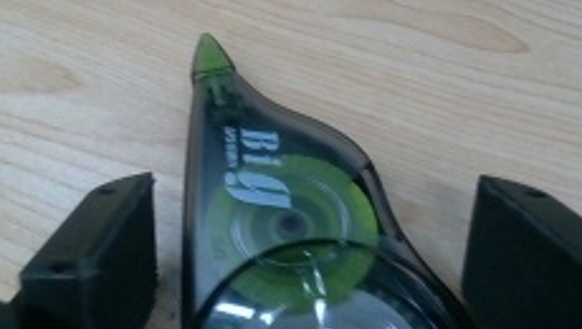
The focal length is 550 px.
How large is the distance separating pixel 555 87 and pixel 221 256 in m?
0.094

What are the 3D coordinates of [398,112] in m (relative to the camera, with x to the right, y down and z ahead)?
(0.025, -0.012, 0.131)

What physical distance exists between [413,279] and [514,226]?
0.066 feet

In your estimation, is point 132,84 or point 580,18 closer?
point 132,84

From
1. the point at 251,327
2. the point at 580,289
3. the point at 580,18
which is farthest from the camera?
the point at 580,18

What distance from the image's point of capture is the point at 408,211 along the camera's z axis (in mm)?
117

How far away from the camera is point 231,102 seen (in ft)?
0.371

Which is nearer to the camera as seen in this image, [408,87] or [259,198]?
[259,198]

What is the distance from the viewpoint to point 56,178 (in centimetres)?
11.6

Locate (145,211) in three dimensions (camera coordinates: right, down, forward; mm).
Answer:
(-25, 8, 92)

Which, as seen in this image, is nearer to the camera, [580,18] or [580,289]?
[580,289]

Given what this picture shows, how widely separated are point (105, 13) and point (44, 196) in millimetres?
55

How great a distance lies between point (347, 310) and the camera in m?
0.089

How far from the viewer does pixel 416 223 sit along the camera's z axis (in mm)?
115

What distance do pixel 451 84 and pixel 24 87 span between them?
0.103m

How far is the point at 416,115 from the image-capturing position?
130 millimetres

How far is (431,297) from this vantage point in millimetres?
92

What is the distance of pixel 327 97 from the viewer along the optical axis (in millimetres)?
132

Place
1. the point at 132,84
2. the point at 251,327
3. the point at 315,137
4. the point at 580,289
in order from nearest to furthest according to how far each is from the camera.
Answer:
the point at 580,289 < the point at 251,327 < the point at 315,137 < the point at 132,84

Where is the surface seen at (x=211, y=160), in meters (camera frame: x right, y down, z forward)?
(-0.015, -0.001, 0.105)

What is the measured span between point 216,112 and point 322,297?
44 millimetres

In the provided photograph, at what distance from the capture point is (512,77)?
5.45 inches

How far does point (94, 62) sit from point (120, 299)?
0.262 ft
